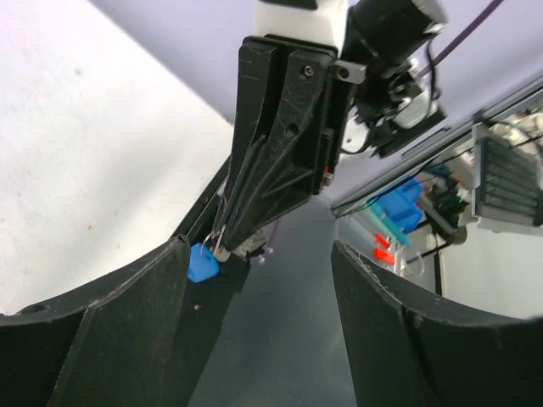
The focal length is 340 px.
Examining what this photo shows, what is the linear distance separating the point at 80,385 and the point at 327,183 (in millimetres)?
201

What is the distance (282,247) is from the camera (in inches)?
28.59

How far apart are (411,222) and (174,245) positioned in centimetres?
105.9

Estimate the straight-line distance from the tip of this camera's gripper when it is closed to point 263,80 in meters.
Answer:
0.102

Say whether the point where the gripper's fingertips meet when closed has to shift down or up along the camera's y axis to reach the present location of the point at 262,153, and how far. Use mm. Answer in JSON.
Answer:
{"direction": "up", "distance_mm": 49}

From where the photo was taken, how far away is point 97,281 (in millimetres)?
96

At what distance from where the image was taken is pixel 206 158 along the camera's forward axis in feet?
2.327

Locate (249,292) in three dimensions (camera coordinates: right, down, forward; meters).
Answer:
(-0.038, 0.159, 0.621)

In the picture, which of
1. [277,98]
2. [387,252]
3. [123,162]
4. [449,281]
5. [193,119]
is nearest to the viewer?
[277,98]

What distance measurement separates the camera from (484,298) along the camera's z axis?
2.253m

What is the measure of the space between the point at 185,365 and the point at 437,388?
1.649 ft

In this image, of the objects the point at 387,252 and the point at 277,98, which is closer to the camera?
the point at 277,98

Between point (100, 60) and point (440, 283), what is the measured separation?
2716mm

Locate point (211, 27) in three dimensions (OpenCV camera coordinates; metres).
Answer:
(-0.125, -0.387, 0.713)

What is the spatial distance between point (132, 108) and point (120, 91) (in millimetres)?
40

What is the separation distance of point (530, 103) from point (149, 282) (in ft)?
2.396

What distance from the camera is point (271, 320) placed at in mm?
624

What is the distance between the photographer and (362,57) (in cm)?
24.5

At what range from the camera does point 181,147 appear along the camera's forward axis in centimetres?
68.3

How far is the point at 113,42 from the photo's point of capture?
697 mm

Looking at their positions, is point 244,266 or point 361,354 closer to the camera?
point 361,354

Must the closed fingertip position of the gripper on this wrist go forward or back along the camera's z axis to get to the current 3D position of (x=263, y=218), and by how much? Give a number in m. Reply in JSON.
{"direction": "forward", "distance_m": 0.073}

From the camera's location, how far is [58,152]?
0.524 m

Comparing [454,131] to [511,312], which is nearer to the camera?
[454,131]

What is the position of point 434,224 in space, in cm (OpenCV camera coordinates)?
(70.4, 7.2, 141.4)

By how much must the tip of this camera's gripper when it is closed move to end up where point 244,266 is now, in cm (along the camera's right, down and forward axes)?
(-4.2, 9.6, 48.6)

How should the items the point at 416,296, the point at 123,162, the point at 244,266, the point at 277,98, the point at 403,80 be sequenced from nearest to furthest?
the point at 416,296 → the point at 277,98 → the point at 403,80 → the point at 123,162 → the point at 244,266
